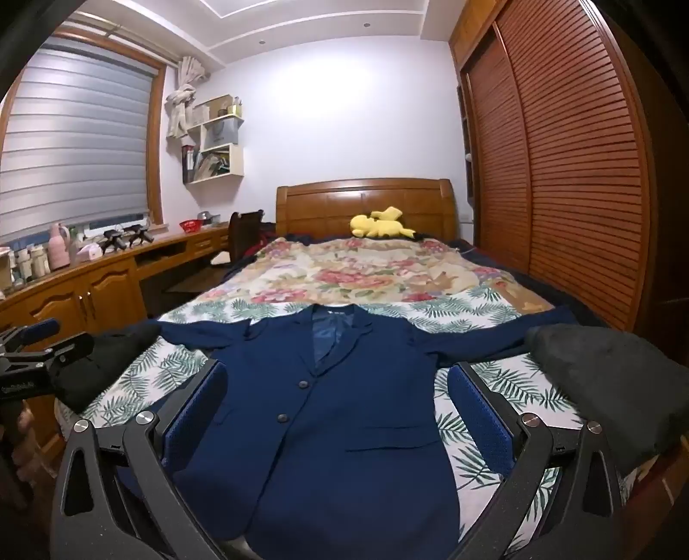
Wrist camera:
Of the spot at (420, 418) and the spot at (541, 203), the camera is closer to the spot at (420, 418).
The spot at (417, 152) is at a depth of 1.95 metres.
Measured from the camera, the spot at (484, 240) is 1.59 metres away.
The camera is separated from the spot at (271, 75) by 1.86 metres.
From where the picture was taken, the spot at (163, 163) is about 1.73 metres away.
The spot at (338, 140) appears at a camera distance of 2.01 metres.
